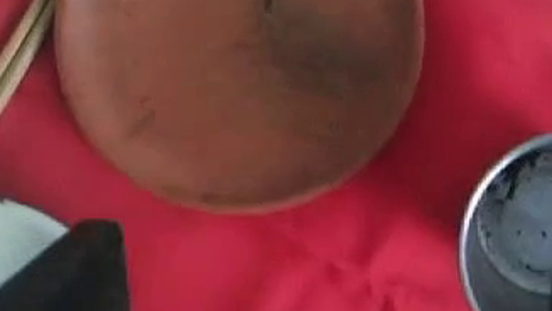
(1) How much further along its pointing direction must the tool tip go to reach the level of the plate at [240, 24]?
Solution: 0.222 m
(2) Does the end effector have to travel left to line up with the plate?
Solution: yes
